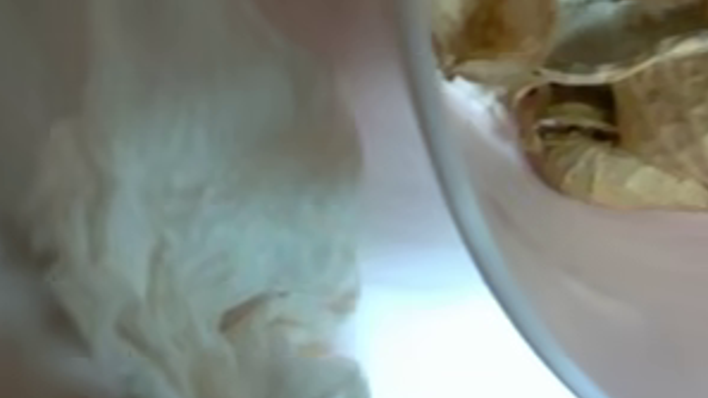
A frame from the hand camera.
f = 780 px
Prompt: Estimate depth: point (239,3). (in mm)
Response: Point (239,3) sits 85 mm from the camera.

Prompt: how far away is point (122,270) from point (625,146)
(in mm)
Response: In the real scene, point (625,146) and point (122,270) are separated by 57 mm, point to point.

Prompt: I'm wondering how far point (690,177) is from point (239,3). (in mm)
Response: Point (239,3) and point (690,177) are 51 mm apart.

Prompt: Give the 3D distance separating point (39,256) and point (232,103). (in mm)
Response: Measured point to point, point (39,256) and point (232,103) are 30 mm apart.

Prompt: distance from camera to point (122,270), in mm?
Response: Point (122,270) is at a depth of 83 mm.

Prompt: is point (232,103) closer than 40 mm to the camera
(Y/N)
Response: N

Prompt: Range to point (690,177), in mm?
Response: The estimated depth of point (690,177) from the camera is 87 mm.

